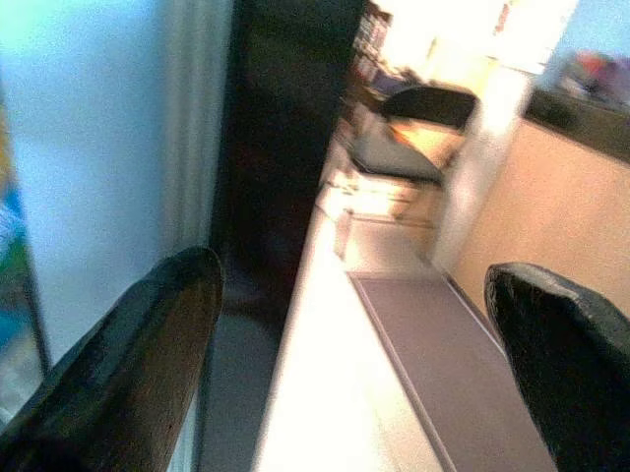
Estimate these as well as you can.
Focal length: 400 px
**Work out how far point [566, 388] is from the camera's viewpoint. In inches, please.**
Looks like 2.8in.

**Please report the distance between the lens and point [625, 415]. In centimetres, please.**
That's 5.9cm.

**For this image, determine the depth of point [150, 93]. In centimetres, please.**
7.8cm.

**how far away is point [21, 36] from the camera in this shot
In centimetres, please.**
7.6cm or so.

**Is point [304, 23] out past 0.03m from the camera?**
yep

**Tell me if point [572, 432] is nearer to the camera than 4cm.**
nope

